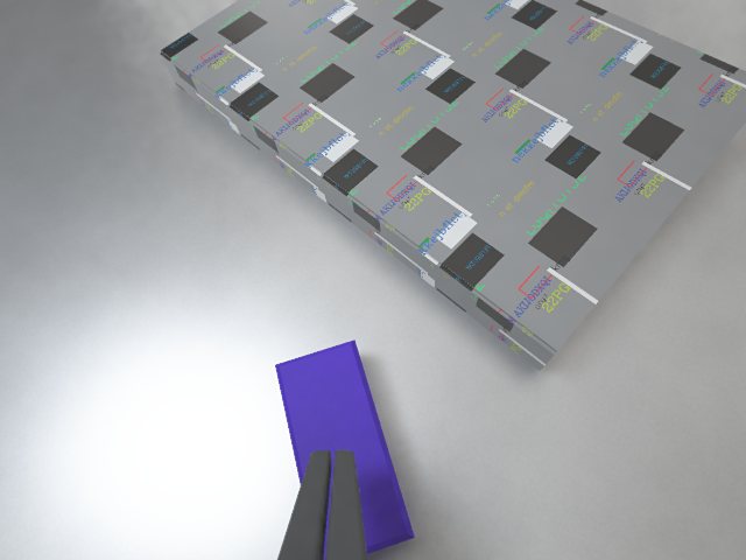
- required end effector move to reach the surface at (156, 5): 10.1 cm to the left; 10.2 cm up; 20.2 cm forward.
- TCP advance needed to reach the block near (344, 422): 1.8 cm.
- end effector centering move for the book near (476, 137): 4.5 cm to the right; 5.5 cm up.
